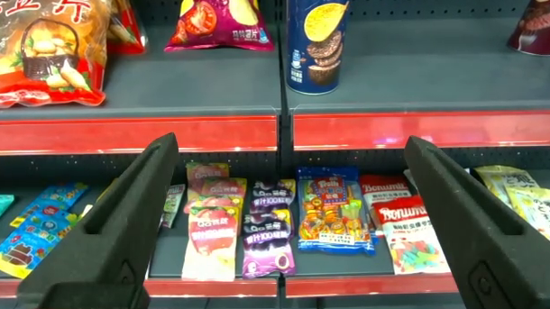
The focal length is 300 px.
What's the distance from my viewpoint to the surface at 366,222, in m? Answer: 0.667 meters from the camera.
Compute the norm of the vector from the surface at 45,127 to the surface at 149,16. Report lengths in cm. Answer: ~30.6 centimeters
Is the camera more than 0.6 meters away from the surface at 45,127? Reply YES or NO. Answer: NO
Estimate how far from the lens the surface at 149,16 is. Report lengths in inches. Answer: Its depth is about 21.2 inches.
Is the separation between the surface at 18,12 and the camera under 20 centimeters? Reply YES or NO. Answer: NO
